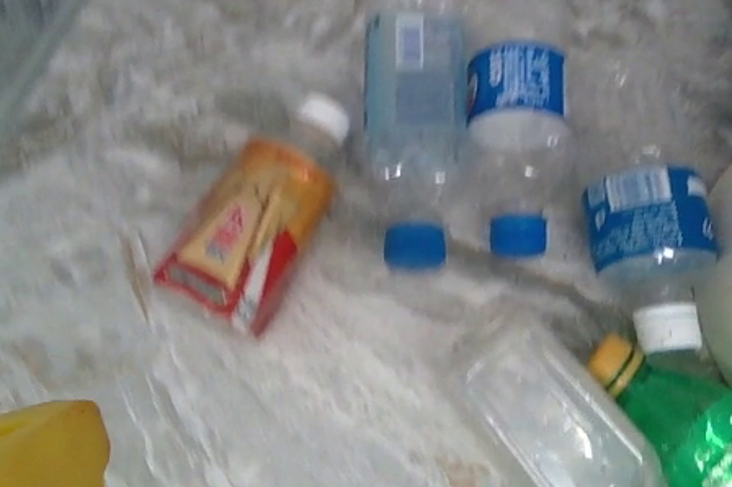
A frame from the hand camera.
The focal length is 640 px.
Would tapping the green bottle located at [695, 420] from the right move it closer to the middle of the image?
yes
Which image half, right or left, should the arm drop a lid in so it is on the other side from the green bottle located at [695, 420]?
left
